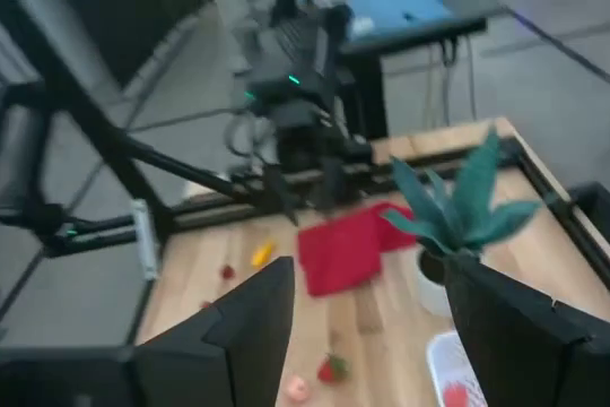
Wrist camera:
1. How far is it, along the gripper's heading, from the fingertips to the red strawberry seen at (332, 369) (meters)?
0.286 m
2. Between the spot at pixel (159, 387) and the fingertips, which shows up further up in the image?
the fingertips
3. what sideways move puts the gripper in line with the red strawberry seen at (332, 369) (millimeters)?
15 mm to the left
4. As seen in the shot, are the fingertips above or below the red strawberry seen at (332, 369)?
above
